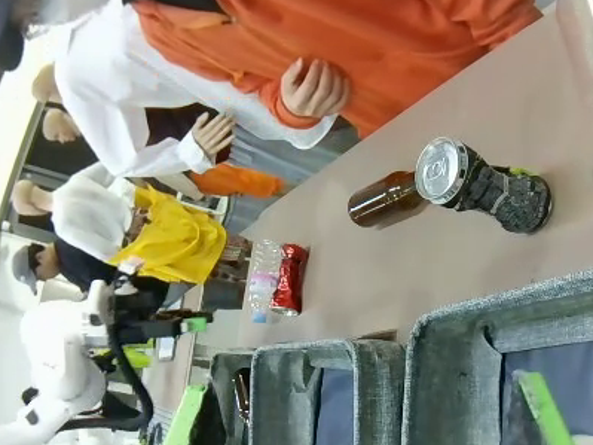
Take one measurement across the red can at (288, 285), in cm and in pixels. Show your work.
Physical size ≈ 12.7 cm
Edge pixels: (285, 313), (293, 244)
Size in pixels = √((293 − 285)² + (313 − 244)²) = 69 px
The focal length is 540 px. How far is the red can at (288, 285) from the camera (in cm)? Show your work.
Distance from the camera = focal length × physical size ÷ size in pixels = 540 × 12.7 ÷ 69 = 99.4 cm
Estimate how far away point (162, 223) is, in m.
2.60
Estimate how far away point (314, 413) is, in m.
0.77
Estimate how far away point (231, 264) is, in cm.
278.4
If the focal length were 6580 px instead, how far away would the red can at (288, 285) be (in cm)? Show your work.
Distance from the camera = focal length × physical size ÷ size in pixels = 6580 × 12.7 ÷ 69 = 1211.1 cm
